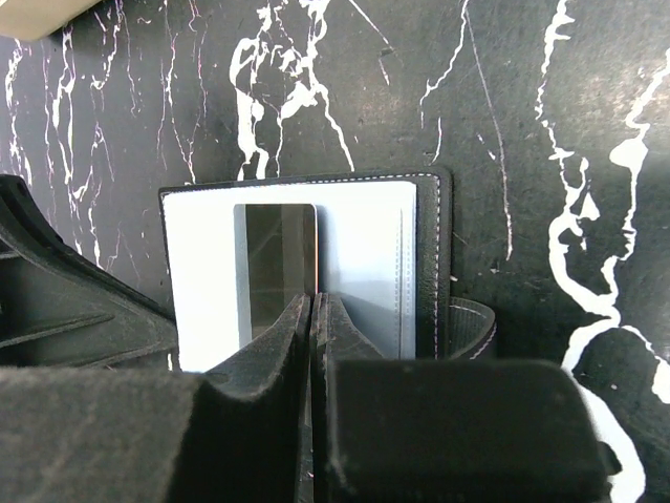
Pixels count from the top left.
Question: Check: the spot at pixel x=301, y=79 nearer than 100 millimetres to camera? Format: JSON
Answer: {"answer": false}

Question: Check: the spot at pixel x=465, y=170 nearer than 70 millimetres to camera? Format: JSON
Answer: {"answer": false}

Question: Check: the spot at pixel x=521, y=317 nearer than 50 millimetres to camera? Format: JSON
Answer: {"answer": false}

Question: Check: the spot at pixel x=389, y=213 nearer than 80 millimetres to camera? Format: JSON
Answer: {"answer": false}

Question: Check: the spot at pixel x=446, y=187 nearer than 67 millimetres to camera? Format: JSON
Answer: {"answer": false}

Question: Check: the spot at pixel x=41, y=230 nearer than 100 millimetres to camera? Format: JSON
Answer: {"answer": false}

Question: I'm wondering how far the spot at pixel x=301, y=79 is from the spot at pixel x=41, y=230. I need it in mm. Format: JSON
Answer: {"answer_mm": 157}

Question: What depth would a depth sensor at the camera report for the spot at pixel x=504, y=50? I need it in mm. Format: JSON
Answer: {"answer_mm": 114}

